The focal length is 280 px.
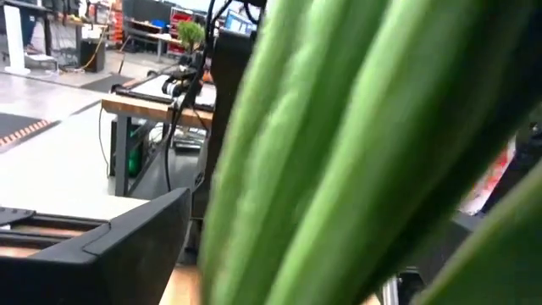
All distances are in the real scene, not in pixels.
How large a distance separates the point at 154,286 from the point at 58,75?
17.082 ft

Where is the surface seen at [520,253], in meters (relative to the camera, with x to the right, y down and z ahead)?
(0.056, 0.022, 0.061)

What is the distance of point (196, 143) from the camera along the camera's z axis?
2.43m

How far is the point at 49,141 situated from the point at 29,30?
114.94 inches

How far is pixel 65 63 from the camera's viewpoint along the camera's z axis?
4351 millimetres

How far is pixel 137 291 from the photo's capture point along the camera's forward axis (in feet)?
0.23

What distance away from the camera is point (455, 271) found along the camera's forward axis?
2.98 inches

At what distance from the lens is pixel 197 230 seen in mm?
508

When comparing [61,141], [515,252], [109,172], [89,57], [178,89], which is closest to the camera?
[515,252]

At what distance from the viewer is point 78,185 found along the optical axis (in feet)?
6.38

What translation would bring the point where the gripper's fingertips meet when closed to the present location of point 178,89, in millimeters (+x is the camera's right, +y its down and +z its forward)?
(-478, -343, 1246)

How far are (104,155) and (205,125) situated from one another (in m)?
1.52

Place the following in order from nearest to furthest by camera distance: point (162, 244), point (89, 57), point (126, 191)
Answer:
point (162, 244)
point (126, 191)
point (89, 57)

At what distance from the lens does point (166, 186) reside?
188.6cm

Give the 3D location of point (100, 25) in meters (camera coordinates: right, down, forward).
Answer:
(-2.825, -2.113, 4.445)

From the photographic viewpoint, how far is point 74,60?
4.44 m

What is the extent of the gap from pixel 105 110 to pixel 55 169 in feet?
3.79

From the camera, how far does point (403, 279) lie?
61.8 centimetres

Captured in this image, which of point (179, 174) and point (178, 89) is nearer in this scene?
point (178, 89)

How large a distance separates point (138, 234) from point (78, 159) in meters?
2.68

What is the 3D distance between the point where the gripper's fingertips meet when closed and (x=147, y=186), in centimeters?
192.9

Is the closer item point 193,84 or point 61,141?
point 193,84

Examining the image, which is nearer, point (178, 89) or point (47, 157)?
point (178, 89)

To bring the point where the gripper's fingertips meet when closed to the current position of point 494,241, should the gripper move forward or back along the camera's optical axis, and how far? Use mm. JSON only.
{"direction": "back", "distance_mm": 43}

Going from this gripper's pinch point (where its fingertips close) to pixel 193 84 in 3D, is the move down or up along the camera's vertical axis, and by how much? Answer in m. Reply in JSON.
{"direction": "up", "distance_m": 0.377}

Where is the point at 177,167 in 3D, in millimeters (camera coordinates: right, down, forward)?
(-752, 99, 2163)

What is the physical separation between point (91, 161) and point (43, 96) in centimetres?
172.7
